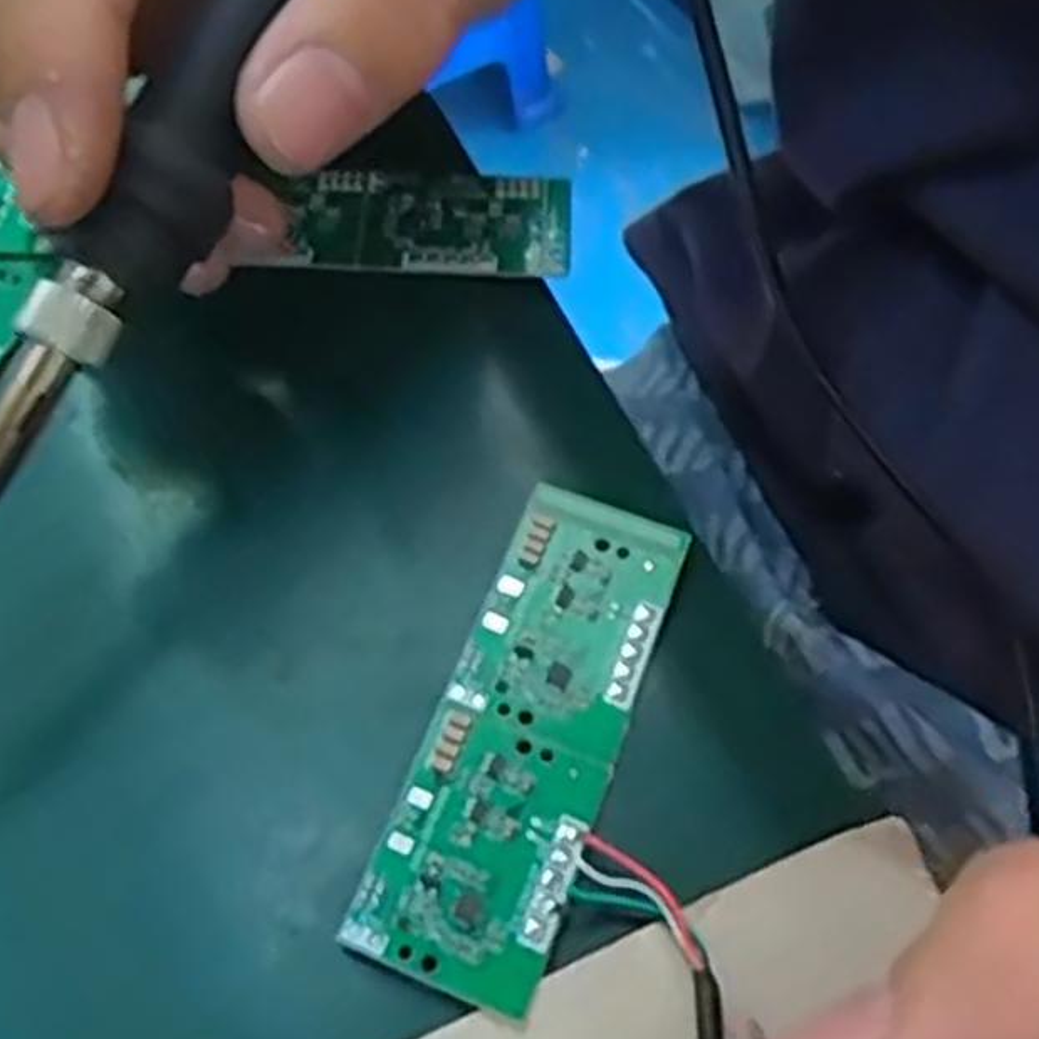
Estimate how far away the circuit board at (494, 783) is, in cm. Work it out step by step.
Edges: (631, 516), (425, 986)
Physical span ≈ 7.2 cm
Span in pixels = √((631 − 425)² + (986 − 516)²) = 513 px
Focal length ≈ 1250 px
Depth = focal length × physical span / span in pixels = 1250 × 7.2 / 513 = 17.5 cm
